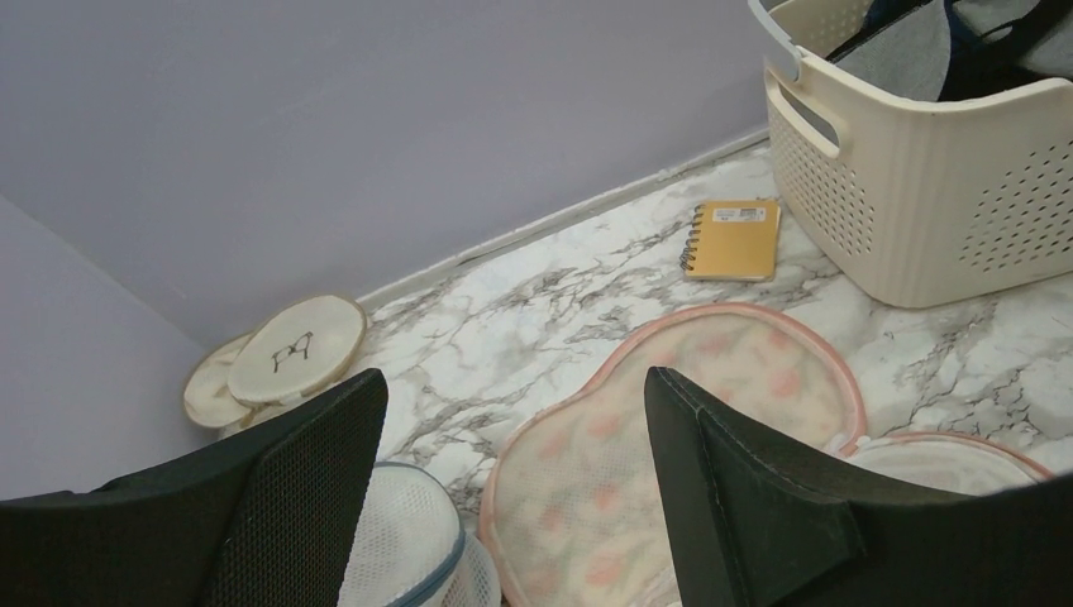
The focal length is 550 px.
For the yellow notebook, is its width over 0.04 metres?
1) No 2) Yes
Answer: 2
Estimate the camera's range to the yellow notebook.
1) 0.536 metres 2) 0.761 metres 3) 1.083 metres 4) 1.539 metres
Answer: 1
